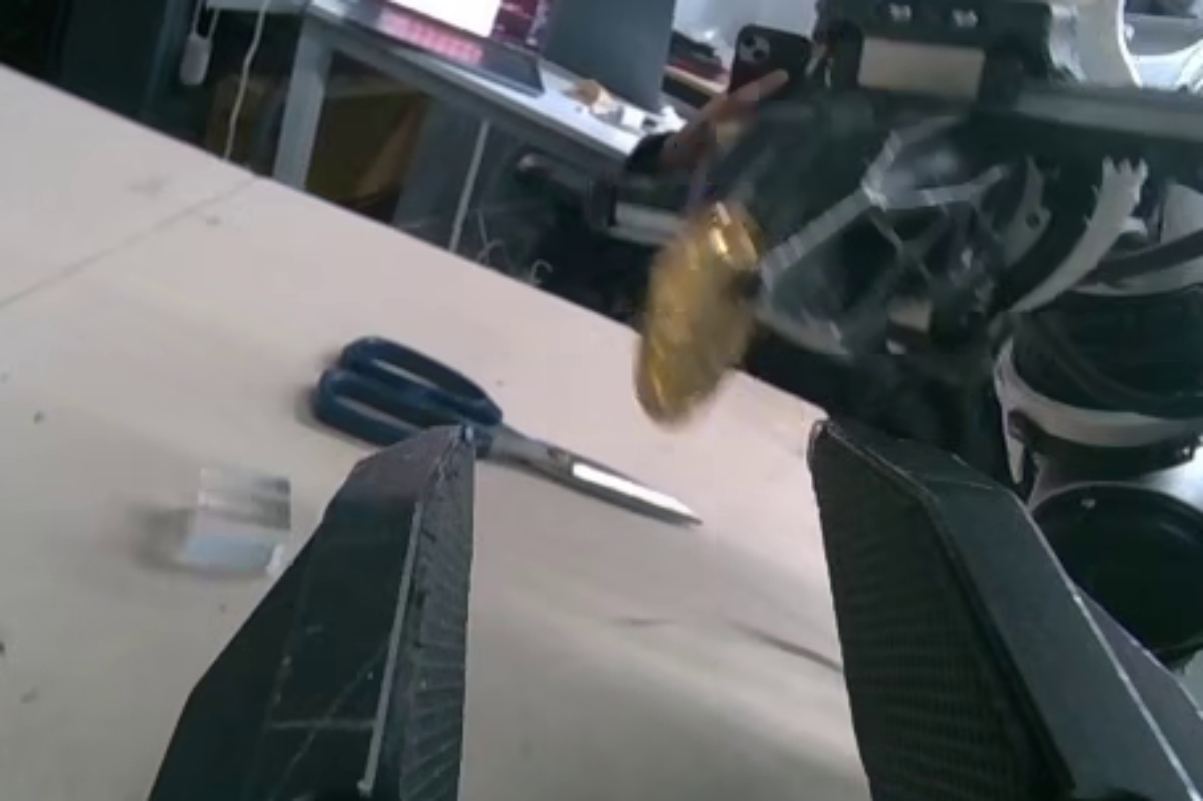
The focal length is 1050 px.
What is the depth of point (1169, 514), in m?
0.321
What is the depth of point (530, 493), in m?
0.436
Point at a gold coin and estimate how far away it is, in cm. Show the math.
Location: (696, 323)
Endpoints: (646, 306), (751, 319)
Apparent size = √((751 - 646)² + (319 - 306)²) = 106 px
True size ≈ 1.1 cm
Depth = focal length × true size / apparent size = 1050 × 1.1 / 106 = 10.9 cm
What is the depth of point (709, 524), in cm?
47.0
